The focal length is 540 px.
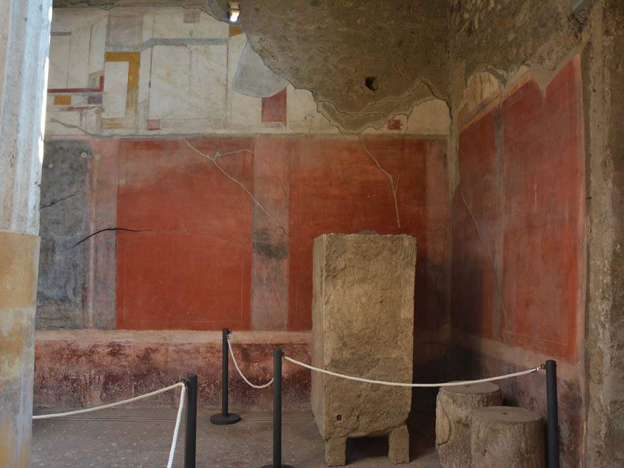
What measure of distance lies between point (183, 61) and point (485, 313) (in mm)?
3689

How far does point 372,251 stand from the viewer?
3673 millimetres

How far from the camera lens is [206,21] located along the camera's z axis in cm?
534

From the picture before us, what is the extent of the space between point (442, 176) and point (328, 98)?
4.38 feet

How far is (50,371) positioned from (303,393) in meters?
2.37

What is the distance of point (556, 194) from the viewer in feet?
10.7

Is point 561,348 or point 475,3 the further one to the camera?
point 475,3

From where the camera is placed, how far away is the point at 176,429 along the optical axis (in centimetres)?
234

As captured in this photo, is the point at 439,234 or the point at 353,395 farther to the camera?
the point at 439,234

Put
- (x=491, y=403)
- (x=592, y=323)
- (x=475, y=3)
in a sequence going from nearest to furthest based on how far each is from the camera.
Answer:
(x=592, y=323) < (x=491, y=403) < (x=475, y=3)

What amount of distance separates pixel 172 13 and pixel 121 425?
12.7ft

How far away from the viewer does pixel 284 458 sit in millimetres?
3673

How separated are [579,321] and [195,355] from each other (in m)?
3.35

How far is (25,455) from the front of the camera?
6.70ft

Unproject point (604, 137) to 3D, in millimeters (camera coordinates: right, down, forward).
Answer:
(1537, -508, 2819)

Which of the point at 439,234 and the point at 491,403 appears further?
the point at 439,234

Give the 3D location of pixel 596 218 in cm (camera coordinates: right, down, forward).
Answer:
(152, -8, 286)

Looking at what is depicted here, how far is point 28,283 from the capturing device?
6.75 ft

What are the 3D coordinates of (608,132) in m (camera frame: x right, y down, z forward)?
(1.55, -0.53, 2.81)

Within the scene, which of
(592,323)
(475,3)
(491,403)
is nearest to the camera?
(592,323)

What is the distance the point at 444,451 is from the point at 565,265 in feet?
4.60

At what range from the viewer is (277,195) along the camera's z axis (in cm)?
515

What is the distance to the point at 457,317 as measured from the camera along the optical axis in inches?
192
